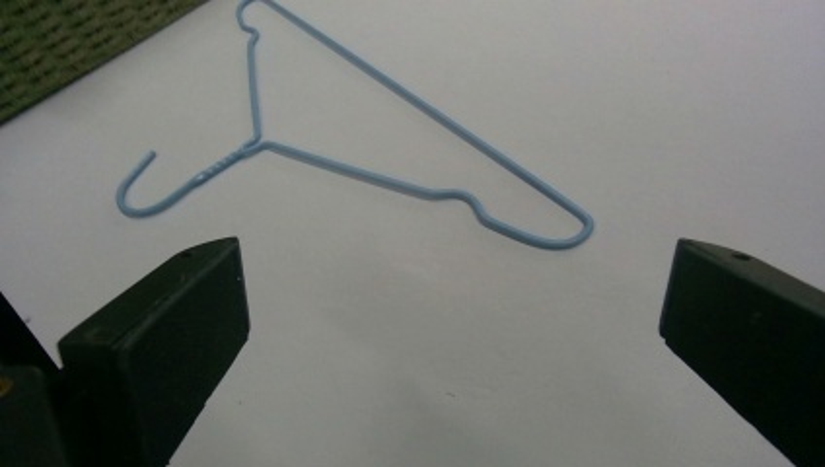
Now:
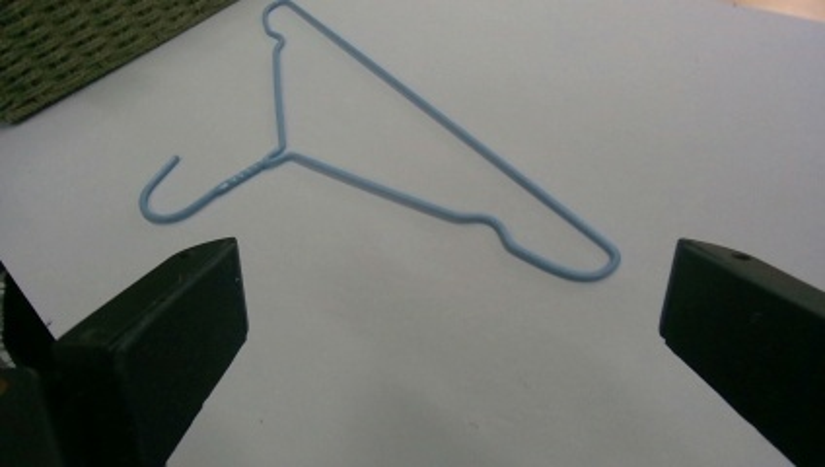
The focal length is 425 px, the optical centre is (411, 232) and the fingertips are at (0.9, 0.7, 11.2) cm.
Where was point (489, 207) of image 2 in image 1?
[462, 182]
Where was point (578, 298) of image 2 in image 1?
[553, 266]
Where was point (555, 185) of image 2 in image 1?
[528, 158]
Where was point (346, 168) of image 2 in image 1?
[321, 153]
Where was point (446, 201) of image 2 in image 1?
[420, 179]
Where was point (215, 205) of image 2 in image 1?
[191, 196]
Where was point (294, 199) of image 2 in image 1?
[271, 186]
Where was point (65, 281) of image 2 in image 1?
[43, 277]
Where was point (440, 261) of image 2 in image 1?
[415, 238]
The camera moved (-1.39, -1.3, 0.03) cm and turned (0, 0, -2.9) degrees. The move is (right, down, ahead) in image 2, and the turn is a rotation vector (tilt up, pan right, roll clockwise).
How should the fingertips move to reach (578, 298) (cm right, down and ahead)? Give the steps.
Match in image 1: (553, 266)
Lens distortion: small
With the camera's turn undone = (553, 266) rotated by (0, 0, 2.9) degrees = (551, 273)
Disparity in x = 551 - 578 = -27 px
Pixels from centre = 551 - 411 = 140 px
Depth = (focal length × move right - pixels from centre × move ahead) / disparity = (425 × (-1.39) - 140 × 0.03) / (-27) = (-590.75 - 4.2) / (-27) = -594.95 / (-27) = 22.0 cm
Right of the camera = (x - centre x) × depth / focal length = (578 - 411) × 22.0 / 425 = 8.6 cm
Down from the camera = (y - centre y) × depth / focal length = (298 - 232) × 22.0 / 425 = 3.4 cm
Offset = (right, down, depth) - fingertips = (8.6, 3.4, 22.0) - (0.9, 0.7, 11.2) = (7.7, 2.7, 10.8) cm
Would closing now pinch that exact spot? no
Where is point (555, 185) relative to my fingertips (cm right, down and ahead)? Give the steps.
Match in image 1: (528, 158)
Lens distortion: small
With the camera's turn undone = (528, 158) rotated by (0, 0, 2.9) degrees = (532, 164)
Disparity in x = 532 - 555 = -23 px
Pixels from centre = 532 - 411 = 121 px
Depth = (focal length × move right - pixels from centre × move ahead) / disparity = (425 × (-1.39) - 121 × 0.03) / (-23) = (-590.75 - 3.63) / (-23) = -594.38 / (-23) = 25.8 cm
Right of the camera = (x - centre x) × depth / focal length = (555 - 411) × 25.8 / 425 = 8.7 cm
Down from the camera = (y - centre y) × depth / focal length = (185 - 232) × 25.8 / 425 = -2.9 cm
Offset = (right, down, depth) - fingertips = (8.7, -2.9, 25.8) - (0.9, 0.7, 11.2) = (7.8, -3.6, 14.6) cm
Would closing now pinch that exact spot? no
